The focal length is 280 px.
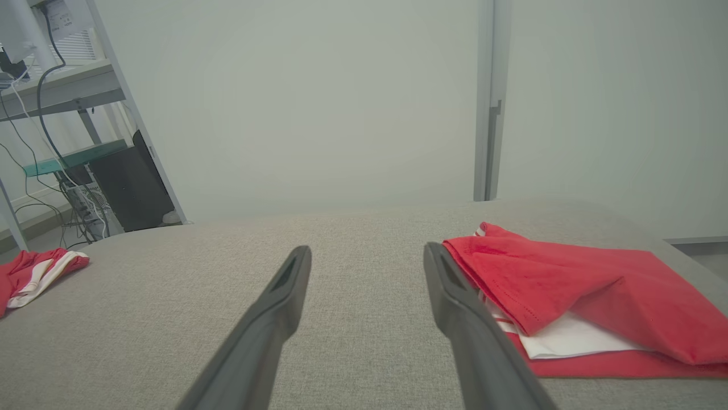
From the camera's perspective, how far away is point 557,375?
20.7 cm

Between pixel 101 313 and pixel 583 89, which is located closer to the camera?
pixel 101 313

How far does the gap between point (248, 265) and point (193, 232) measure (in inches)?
9.20

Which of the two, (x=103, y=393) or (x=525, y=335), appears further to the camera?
(x=103, y=393)

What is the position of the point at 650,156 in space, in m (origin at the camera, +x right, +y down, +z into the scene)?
(0.747, -0.184, 0.700)

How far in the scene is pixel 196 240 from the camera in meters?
0.50

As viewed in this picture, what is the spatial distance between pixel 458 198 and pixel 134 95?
3.288ft

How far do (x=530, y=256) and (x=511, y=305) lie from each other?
0.244 ft

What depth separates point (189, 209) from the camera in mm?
964

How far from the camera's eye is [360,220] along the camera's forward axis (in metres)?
0.48

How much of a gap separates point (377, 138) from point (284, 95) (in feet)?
0.90

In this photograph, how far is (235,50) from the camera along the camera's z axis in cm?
71.9

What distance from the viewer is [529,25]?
0.62m

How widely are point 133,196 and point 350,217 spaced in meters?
1.52

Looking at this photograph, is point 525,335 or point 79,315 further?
point 79,315

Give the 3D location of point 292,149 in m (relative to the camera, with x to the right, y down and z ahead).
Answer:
(-0.209, -0.227, 0.817)

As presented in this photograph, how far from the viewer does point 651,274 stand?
10.11 inches

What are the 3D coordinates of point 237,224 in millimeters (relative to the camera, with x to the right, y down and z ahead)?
(-246, -7, 546)

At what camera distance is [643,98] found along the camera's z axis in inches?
25.35

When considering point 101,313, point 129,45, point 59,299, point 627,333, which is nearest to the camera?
point 627,333

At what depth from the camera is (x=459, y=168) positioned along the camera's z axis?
0.78 m

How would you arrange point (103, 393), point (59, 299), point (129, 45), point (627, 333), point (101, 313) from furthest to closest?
point (129, 45) → point (59, 299) → point (101, 313) → point (103, 393) → point (627, 333)

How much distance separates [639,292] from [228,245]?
49.8 centimetres
